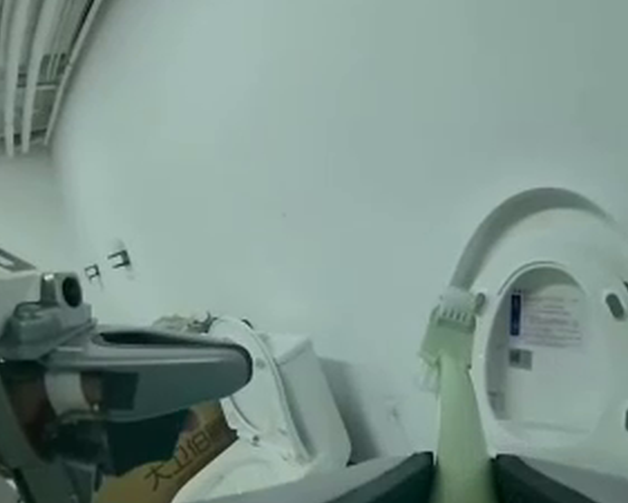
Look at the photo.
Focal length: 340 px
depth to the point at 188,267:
1567 millimeters
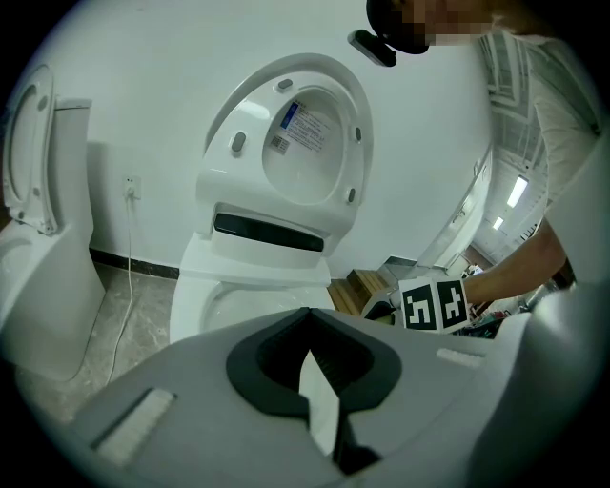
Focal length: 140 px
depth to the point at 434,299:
117 millimeters
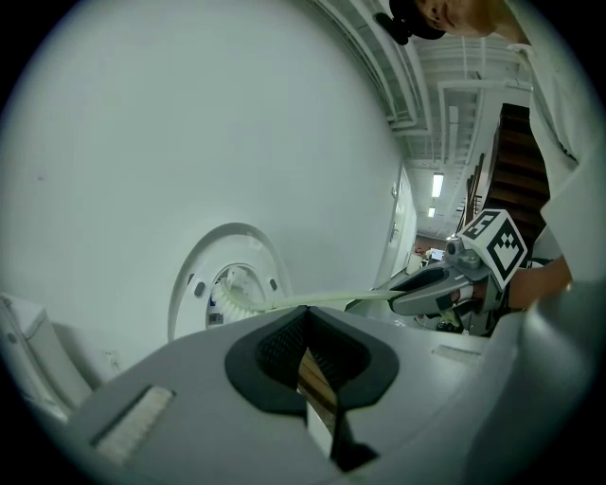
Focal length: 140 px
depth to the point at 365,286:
1665 millimeters
